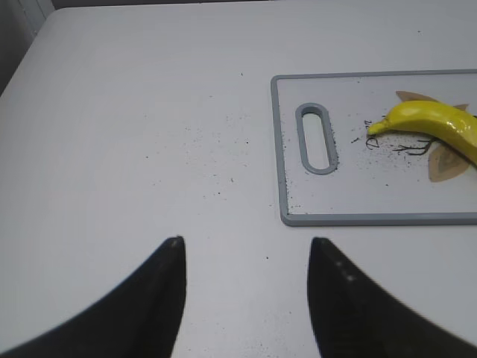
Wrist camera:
Q: how far are the fingertips from the banana seen at x=437, y=119?
[A] 115.5cm [B] 20.2cm [C] 36.1cm [D] 64.6cm
Answer: [C]
